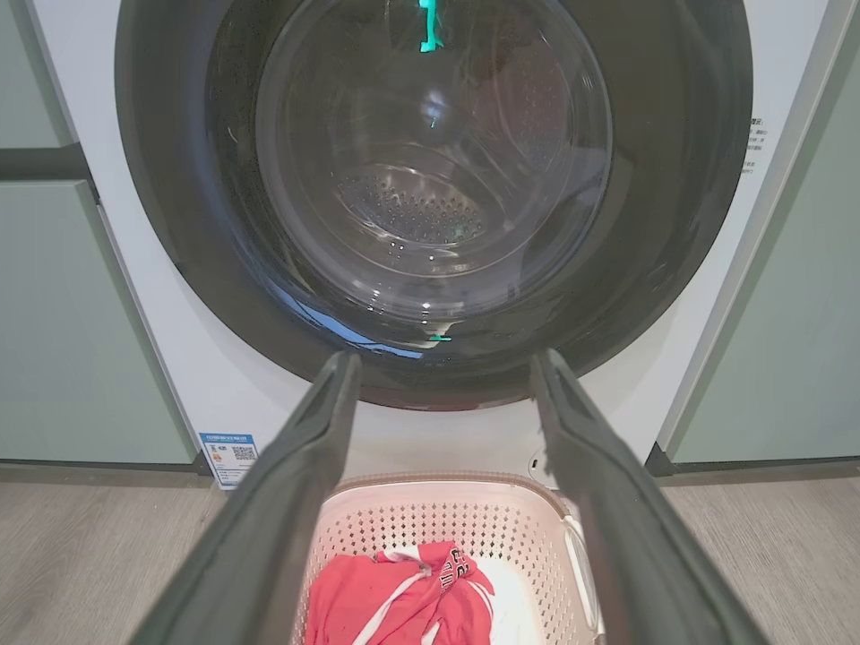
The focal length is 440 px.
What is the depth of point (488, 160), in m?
0.404
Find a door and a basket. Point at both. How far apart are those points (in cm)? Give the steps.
Door: at (173, 225), depth ≈ 37.4 cm
Basket: at (442, 514), depth ≈ 54.3 cm
Difference across the image ≈ 39.4 cm
Depth difference = 54.3 - 37.4 = 16.9 cm
Distance = √(difference across the image² + depth difference²) = √(39.4² + 16.9²) = 42.9 cm
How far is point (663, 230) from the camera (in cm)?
38.2
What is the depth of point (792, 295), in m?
0.473
